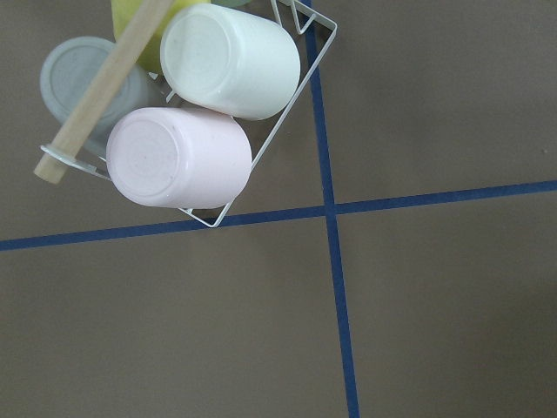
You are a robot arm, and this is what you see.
Question: Calculate the distance from the point at (524, 221) to the point at (254, 388). Report lengths in centimeters. Tell me briefly.
Answer: The Euclidean distance from the point at (524, 221) to the point at (254, 388) measures 29.6 cm.

Question: Any idea how far the point at (373, 114) is from the point at (148, 227)? Report lengths in centimeters. Tell me briefly.
Answer: Between the point at (373, 114) and the point at (148, 227), the distance is 24.4 cm.

Question: The point at (30, 123) is how far from the point at (469, 327)? Report lengths in centimeters. Tell me briefly.
Answer: The Euclidean distance from the point at (469, 327) to the point at (30, 123) measures 46.8 cm.

Question: Estimate the camera's range to the point at (469, 327). Report lengths in centimeters. Tell me briefly.
Answer: The estimated depth of the point at (469, 327) from the camera is 37.3 cm.

